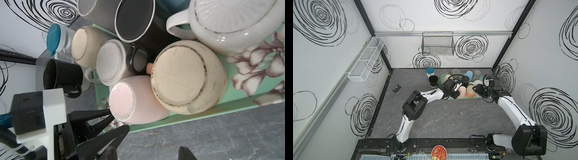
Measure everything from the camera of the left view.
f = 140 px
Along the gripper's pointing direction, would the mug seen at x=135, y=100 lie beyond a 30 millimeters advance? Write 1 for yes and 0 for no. 1
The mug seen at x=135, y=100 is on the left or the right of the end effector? left
